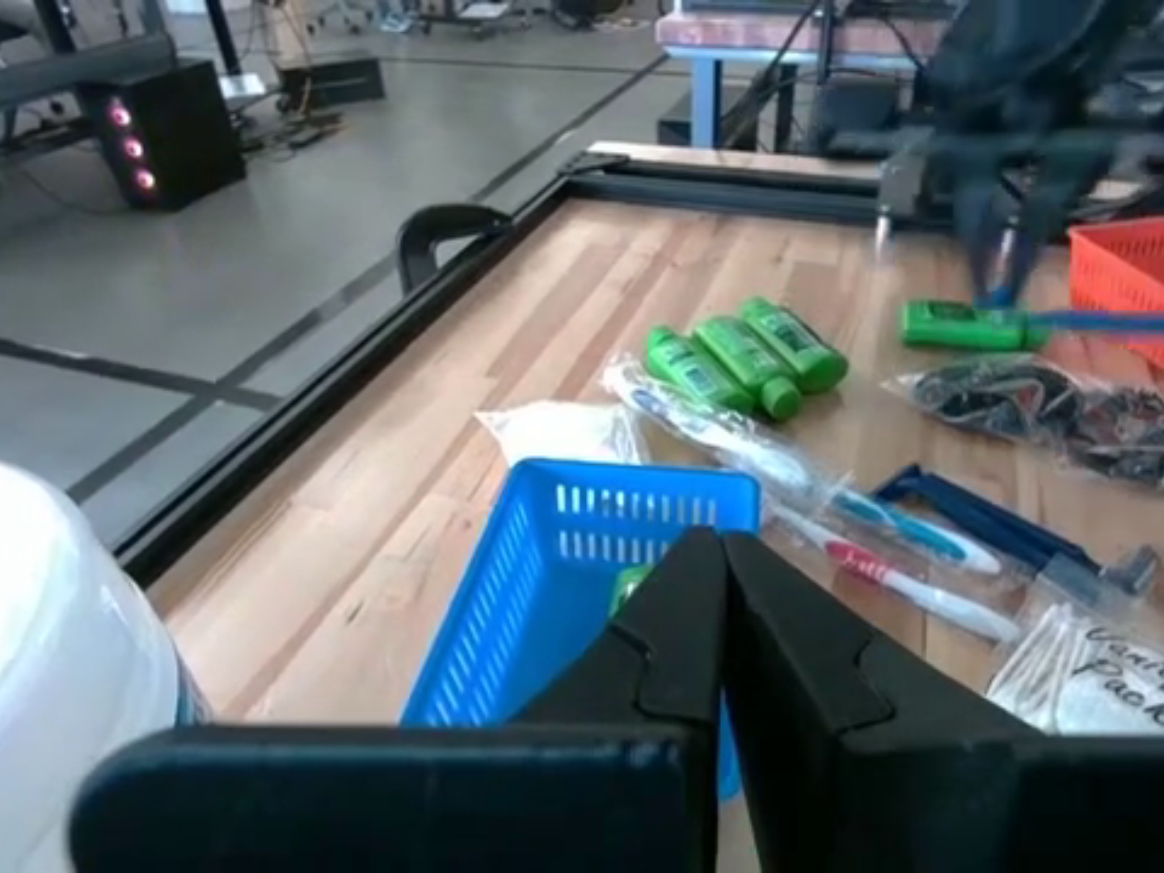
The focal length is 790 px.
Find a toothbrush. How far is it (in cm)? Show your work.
Location: (854, 558)
Opposite edges: (783, 522), (1018, 640)
Size in pixels = √((1018 - 783)² + (640 - 522)²) = 263 px
True size ≈ 11.8 cm
Distance from the camera = focal length · true size / size in pixels = 790 · 11.8 / 263 = 35.4 cm
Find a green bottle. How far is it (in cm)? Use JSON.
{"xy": [818, 364], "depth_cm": 49.6}
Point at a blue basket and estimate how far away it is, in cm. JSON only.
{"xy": [590, 520], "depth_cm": 37.2}
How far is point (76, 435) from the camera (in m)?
2.09
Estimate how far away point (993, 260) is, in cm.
36.8
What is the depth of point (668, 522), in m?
0.36
